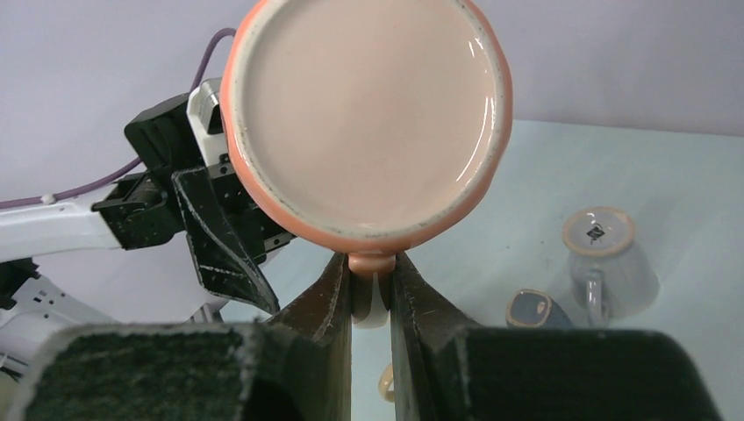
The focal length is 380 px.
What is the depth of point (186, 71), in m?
0.748
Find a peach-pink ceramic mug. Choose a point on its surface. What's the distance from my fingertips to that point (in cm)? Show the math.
Where the fingertips would meet: pixel (373, 255), depth ≈ 14.9 cm
Peach-pink ceramic mug: pixel (365, 89), depth ≈ 9.6 cm
Forward = object depth − fingertip depth = 9.6 − 14.9 = -5.3 cm
Right of the fingertips ≈ -0.2 cm
Down from the fingertips ≈ -4.8 cm
Straight-line distance = √(forward² + right² + down²) = √((-5.3)² + (-0.2)² + (-4.8)²) = 7.2 cm
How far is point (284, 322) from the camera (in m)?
0.077
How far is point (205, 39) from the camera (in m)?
0.750
